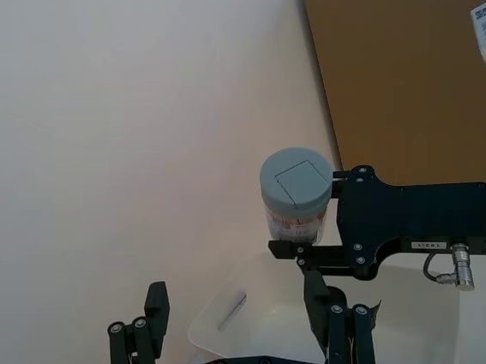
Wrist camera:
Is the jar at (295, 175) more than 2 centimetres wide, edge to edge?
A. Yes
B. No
A

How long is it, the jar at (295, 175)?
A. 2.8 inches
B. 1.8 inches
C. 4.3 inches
A

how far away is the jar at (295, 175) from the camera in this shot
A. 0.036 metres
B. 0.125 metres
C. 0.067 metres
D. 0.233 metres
D

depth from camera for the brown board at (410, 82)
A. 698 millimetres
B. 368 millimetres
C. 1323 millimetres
A

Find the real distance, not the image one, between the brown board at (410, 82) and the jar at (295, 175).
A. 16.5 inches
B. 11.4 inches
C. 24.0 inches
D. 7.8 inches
C

